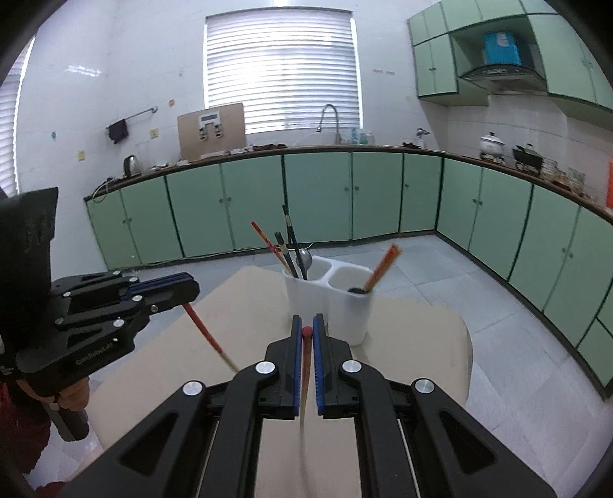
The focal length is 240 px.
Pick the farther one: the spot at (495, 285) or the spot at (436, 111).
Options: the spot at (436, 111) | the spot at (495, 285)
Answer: the spot at (436, 111)
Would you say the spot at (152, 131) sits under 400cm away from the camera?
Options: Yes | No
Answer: Yes
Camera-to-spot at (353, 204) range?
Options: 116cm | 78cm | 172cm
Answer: 172cm
